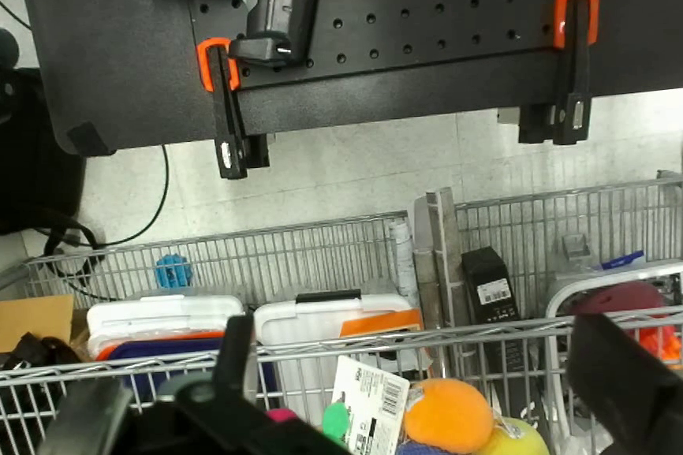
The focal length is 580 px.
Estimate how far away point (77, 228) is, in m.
1.260
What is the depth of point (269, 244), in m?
1.260
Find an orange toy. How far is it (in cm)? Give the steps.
Location: (448, 418)
Edges: (409, 407), (493, 424)
Size in pixels = √((493 − 409)² + (424 − 407)²) = 86 px
Physical size ≈ 7.7 cm
Distance = focal length × physical size ÷ size in pixels = 580 × 7.7 ÷ 86 = 51.9 cm
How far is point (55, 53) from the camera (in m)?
0.478
